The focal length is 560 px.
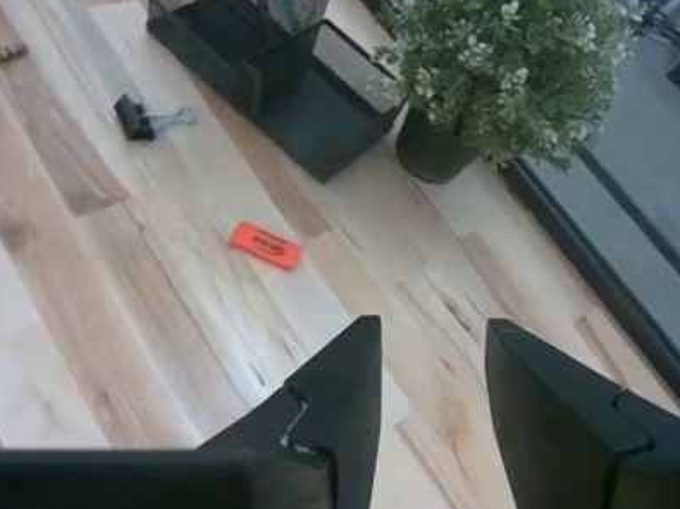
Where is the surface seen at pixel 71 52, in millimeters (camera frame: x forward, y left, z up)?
(450, 209, 159)

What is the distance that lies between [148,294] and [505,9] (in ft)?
0.95

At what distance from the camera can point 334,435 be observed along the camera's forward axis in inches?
2.44

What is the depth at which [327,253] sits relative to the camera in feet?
1.43

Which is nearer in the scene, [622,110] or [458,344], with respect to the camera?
[458,344]

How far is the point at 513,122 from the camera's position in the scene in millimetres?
361

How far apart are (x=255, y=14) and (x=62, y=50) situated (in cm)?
15.2

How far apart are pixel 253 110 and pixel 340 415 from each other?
1.383 feet

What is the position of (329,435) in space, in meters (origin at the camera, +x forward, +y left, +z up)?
(0.062, 0.001, -0.020)

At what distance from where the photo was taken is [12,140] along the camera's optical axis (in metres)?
0.40

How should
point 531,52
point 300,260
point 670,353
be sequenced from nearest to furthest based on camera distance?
point 531,52 < point 300,260 < point 670,353

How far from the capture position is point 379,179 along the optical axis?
1.601 ft

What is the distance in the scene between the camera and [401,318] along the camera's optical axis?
1.409 ft

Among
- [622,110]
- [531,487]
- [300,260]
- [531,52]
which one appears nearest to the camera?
[531,487]

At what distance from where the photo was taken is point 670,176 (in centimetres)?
212.3

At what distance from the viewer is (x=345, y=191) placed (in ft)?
1.54

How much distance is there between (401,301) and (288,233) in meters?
0.10

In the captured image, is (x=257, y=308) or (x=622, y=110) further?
(x=622, y=110)

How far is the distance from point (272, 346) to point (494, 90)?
0.23m

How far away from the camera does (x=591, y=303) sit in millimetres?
499

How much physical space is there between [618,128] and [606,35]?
209.2 centimetres

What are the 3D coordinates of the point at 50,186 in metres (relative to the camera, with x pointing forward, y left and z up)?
(0.393, 0.195, 0.046)

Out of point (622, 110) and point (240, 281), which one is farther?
point (622, 110)
